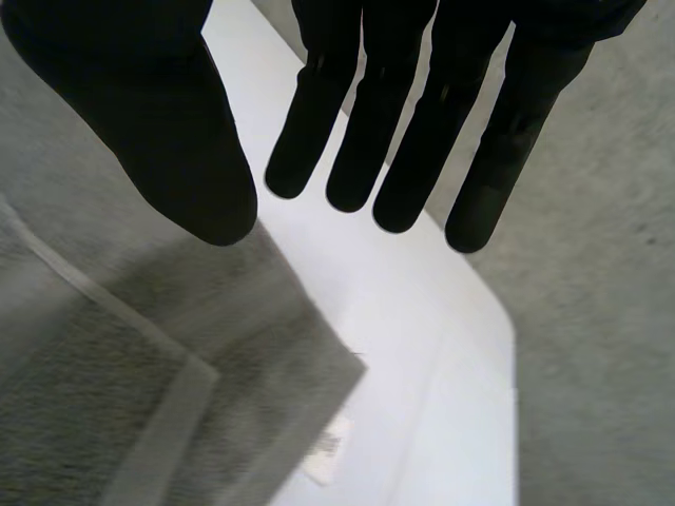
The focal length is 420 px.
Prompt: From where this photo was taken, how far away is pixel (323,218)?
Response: 392 millimeters

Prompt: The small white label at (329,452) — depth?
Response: 243 millimeters

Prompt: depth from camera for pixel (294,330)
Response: 276 millimeters

